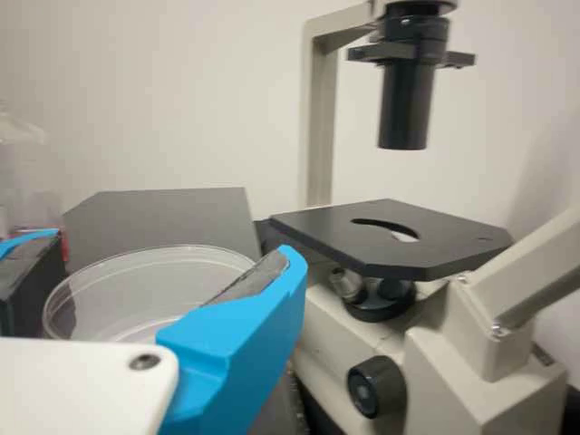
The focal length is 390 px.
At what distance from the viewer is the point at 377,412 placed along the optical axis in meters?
0.307

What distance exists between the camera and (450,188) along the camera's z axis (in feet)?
2.218

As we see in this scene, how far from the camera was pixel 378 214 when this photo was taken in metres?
0.433

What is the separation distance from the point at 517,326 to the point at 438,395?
76 millimetres

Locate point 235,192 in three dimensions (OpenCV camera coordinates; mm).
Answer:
(-94, -41, 665)

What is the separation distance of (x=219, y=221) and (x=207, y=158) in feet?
1.830

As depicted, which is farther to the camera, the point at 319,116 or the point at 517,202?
the point at 517,202

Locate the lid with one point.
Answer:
[137, 290]

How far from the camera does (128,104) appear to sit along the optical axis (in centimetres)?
95.2

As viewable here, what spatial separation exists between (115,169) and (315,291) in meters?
0.753

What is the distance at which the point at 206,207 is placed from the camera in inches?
22.05

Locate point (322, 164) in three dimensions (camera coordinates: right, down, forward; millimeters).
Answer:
(38, -64, 480)

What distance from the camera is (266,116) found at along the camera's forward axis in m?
0.997

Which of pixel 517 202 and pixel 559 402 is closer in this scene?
pixel 559 402

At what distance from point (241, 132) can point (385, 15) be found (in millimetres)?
710

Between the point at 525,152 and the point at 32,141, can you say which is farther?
the point at 525,152

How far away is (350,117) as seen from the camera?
3.048ft

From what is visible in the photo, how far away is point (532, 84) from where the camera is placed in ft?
1.683
